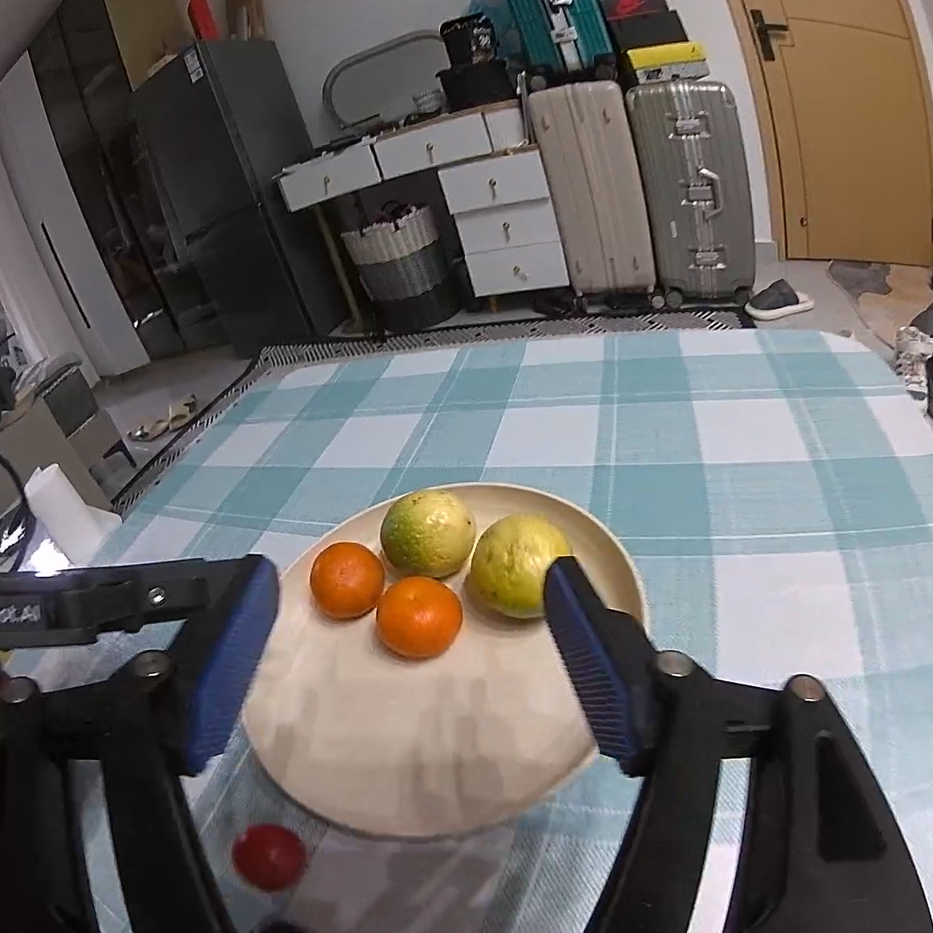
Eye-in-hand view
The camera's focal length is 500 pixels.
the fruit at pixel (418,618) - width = 4.2 cm
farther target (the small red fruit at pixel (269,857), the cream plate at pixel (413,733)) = the cream plate
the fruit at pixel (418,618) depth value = 22.2 cm
